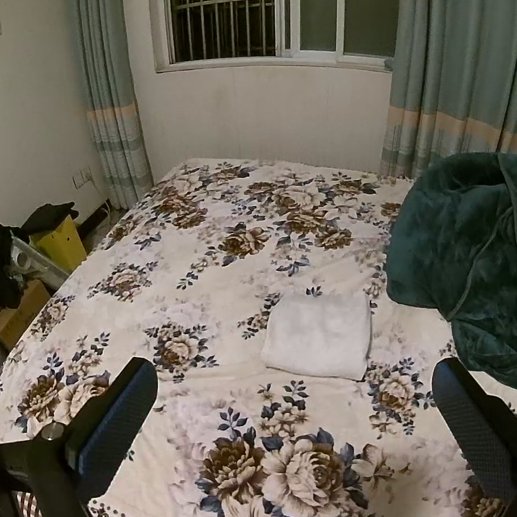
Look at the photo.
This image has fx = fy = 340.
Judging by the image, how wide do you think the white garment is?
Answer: 21.6 centimeters.
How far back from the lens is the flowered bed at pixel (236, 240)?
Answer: 91.7 centimeters.
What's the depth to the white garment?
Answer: 65.6 centimeters.
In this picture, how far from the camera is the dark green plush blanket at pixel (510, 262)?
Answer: 68.4 centimeters.
